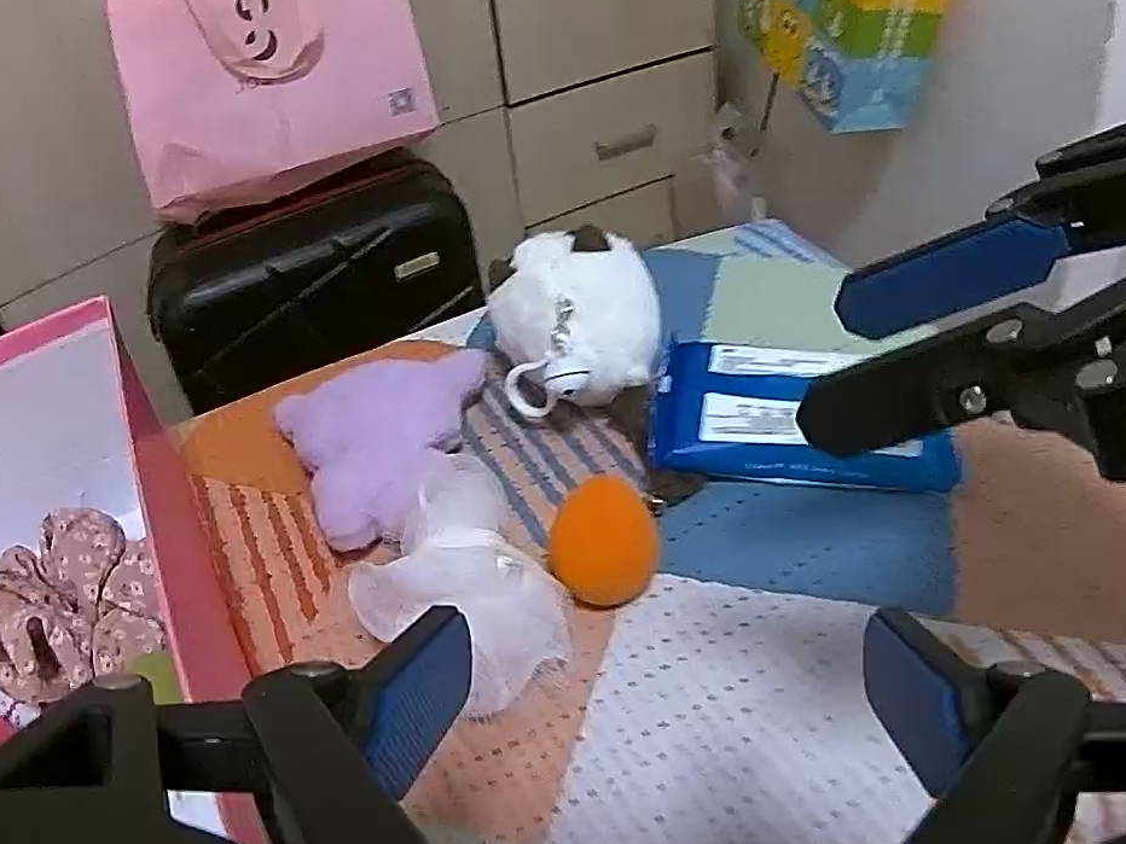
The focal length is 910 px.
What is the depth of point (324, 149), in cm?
84.8
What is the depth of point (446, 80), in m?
1.051
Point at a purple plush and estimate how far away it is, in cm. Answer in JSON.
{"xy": [384, 442], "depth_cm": 36.3}
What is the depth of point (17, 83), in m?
0.736
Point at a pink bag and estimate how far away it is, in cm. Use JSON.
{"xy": [276, 68], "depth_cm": 80.8}
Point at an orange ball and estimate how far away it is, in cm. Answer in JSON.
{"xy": [604, 541], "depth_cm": 31.5}
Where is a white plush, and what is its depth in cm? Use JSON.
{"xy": [584, 315], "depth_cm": 38.3}
